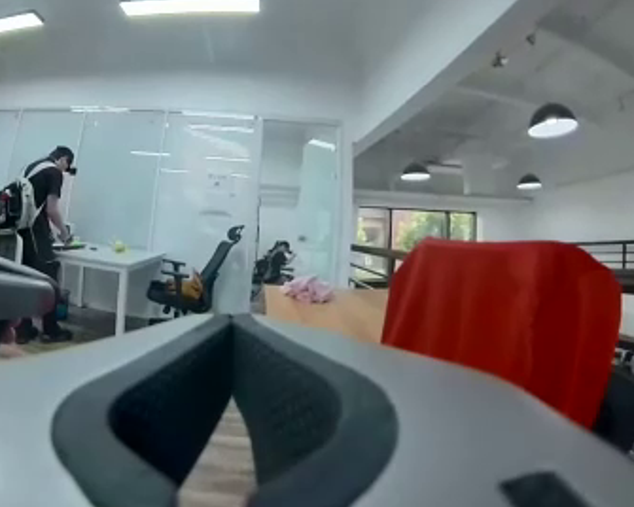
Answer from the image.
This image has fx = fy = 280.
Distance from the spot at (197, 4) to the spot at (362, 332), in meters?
2.501 meters
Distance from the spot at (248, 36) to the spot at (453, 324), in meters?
3.862 meters
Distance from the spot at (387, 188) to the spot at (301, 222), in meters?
3.120 meters
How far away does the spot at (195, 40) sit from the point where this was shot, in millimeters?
2717 millimeters
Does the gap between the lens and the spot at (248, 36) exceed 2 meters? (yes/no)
Yes
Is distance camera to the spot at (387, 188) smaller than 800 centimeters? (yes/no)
Yes
